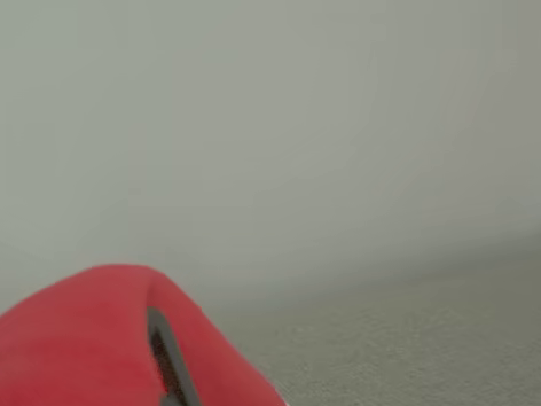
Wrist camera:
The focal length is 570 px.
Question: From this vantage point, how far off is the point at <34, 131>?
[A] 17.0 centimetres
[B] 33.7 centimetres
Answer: [B] 33.7 centimetres

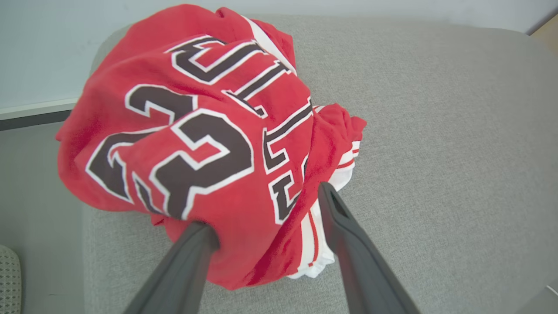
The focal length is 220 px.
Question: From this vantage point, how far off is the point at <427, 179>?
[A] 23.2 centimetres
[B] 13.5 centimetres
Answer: [A] 23.2 centimetres

